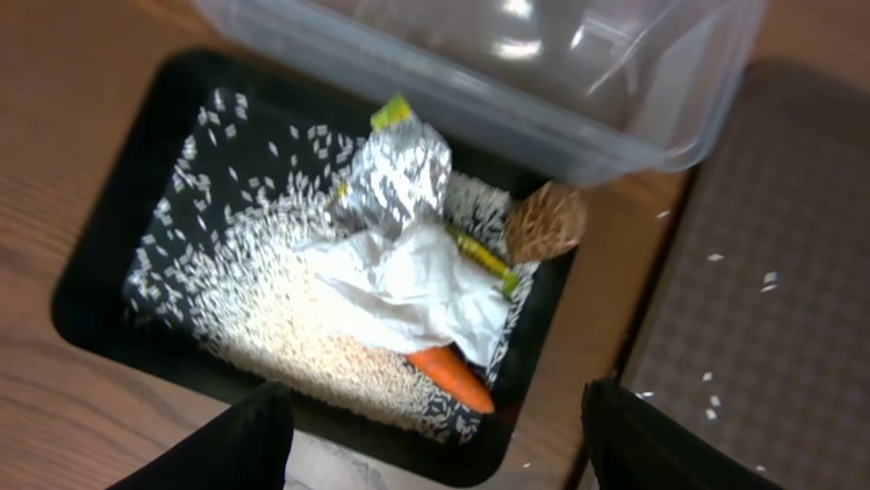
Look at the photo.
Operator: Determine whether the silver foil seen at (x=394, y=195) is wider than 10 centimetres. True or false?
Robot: False.
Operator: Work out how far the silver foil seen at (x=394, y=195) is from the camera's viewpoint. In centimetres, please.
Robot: Roughly 27.3 centimetres from the viewpoint.
